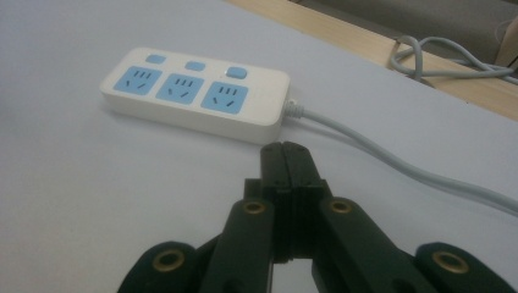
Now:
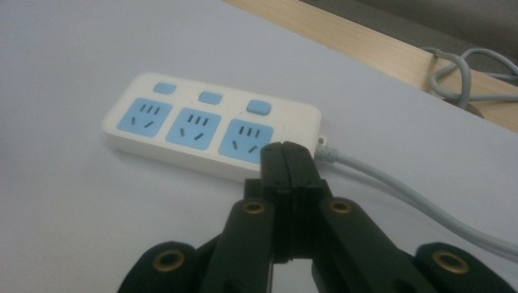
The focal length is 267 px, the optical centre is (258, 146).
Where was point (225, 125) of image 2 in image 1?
[207, 86]
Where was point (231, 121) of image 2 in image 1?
[213, 83]
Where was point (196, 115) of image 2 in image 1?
[182, 79]
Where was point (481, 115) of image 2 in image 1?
[435, 88]
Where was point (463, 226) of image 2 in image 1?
[409, 167]
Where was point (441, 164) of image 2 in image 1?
[395, 122]
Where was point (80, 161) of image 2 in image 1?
[79, 121]
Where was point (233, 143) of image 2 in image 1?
[214, 99]
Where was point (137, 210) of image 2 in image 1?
[129, 158]
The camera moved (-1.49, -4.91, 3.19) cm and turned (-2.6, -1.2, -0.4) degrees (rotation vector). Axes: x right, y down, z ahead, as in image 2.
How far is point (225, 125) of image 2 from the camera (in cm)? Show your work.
Same point in image 1: (207, 86)
Lens distortion: small
With the camera's turn undone = (207, 86) rotated by (2.6, 1.2, 0.4) degrees = (213, 73)
Parallax in y = 73 - 125 = -52 px
Pixels from centre = 73 - 146 = -73 px
Depth = (focal length · move down - pixels from centre · move ahead) / parallax = (267 · (-4.91) - (-73) · 3.19) / (-52) = (-1310.97 - (-232.87)) / (-52) = -1078.1 / (-52) = 20.7 cm
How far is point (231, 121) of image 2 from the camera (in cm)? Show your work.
Same point in image 1: (213, 83)
Lens distortion: small
With the camera's turn undone = (213, 83) rotated by (2.6, 1.2, 0.4) degrees = (219, 70)
Parallax in y = 70 - 121 = -51 px
Pixels from centre = 70 - 146 = -76 px
Depth = (focal length · move down - pixels from centre · move ahead) / parallax = (267 · (-4.91) - (-76) · 3.19) / (-51) = (-1310.97 - (-242.44)) / (-51) = -1068.53 / (-51) = 21.0 cm
